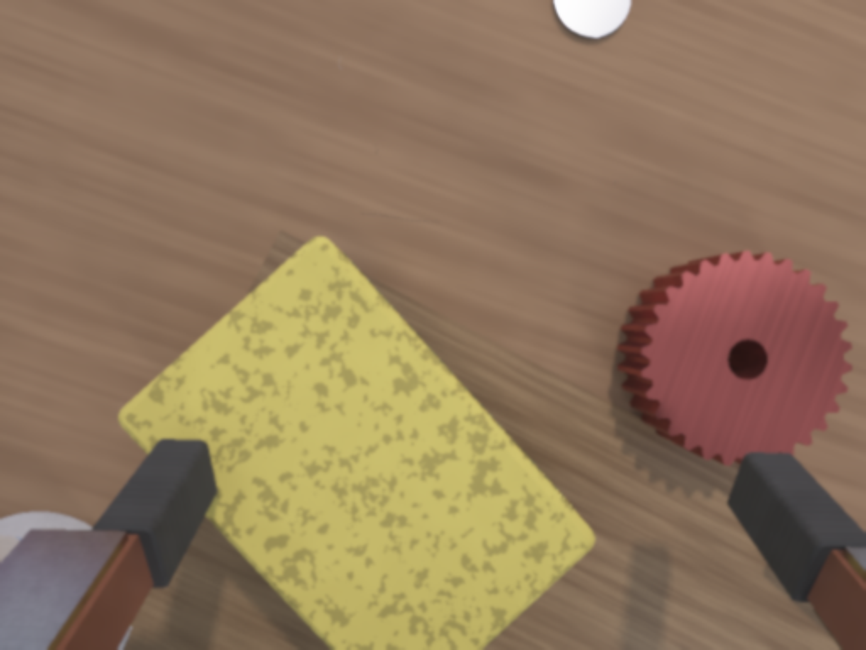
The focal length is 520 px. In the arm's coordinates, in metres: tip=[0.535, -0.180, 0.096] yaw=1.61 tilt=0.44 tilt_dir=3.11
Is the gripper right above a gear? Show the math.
Gear: pixel (768, 363)
Spot straight below the gripper: (471, 464)
Offset right in the image: about 0.077 m
Offset up in the image: about 0.022 m
Image right, in the arm's axes = (cos(yaw), sin(yaw)) = (cos(1.61), sin(1.61)) = (-0.039, 0.999)
Image up, in the arm's axes = (-sin(yaw), cos(yaw)) = (-0.999, -0.039)
Move = offset right * image right + offset up * image up = 0.077 * (-0.039, 0.999) + 0.022 * (-0.999, -0.039) = (-0.025, 0.076) m
Target = tip + move = (0.535, -0.180) + (-0.025, 0.076) = (0.510, -0.104) m
Distance to move = sqrt((-0.025)^2 + 0.076^2) = 0.080 m
Lined up (within 0.02 m)? 0.080 >= 0.02, so no
